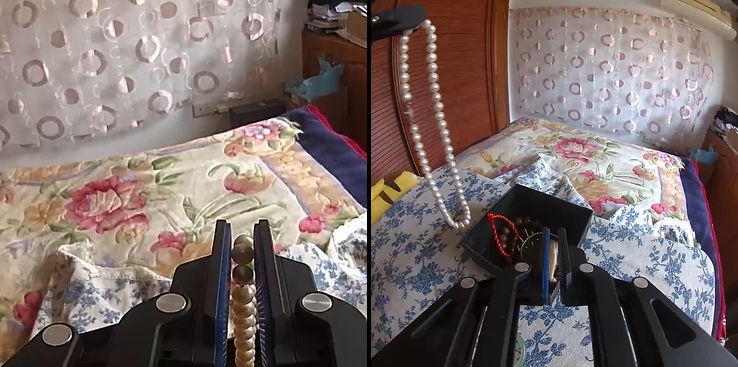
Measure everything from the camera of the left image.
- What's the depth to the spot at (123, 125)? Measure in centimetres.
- Approximately 210.9 centimetres.
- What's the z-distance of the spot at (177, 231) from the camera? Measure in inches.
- Estimated at 40.2 inches.
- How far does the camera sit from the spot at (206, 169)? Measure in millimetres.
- 1274 millimetres.
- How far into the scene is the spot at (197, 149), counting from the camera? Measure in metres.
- 1.391 metres.
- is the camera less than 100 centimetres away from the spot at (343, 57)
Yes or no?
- No.
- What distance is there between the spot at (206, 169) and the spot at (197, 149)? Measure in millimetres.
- Close to 147 millimetres.
